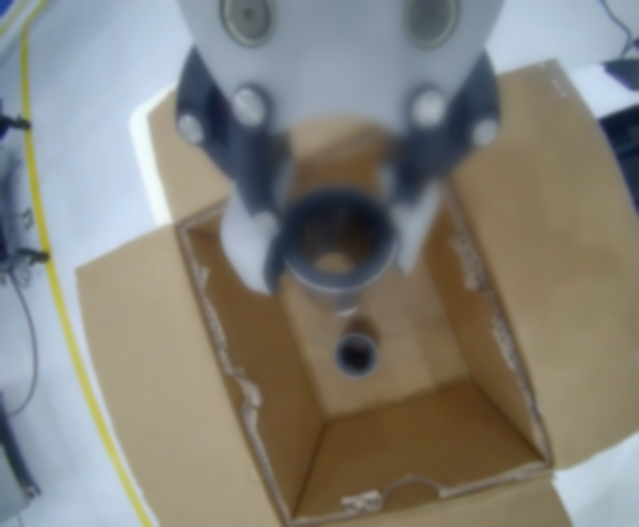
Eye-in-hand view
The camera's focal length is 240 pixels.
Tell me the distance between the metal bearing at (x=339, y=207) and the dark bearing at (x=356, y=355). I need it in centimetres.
23.9 centimetres
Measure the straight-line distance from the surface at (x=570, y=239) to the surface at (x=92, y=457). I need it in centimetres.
223.7 centimetres
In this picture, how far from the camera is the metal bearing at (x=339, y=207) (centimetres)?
10.5 centimetres
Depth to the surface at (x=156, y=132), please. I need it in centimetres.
22.7 centimetres
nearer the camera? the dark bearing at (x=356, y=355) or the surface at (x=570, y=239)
The surface at (x=570, y=239)
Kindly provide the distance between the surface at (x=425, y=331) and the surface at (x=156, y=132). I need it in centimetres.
38.1 centimetres
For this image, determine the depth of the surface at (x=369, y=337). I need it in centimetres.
26.5 centimetres
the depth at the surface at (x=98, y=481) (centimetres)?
124.9 centimetres
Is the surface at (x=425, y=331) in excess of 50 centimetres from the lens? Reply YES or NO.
NO
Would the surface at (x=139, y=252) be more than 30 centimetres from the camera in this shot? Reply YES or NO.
NO
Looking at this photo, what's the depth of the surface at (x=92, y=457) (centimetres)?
125.5 centimetres
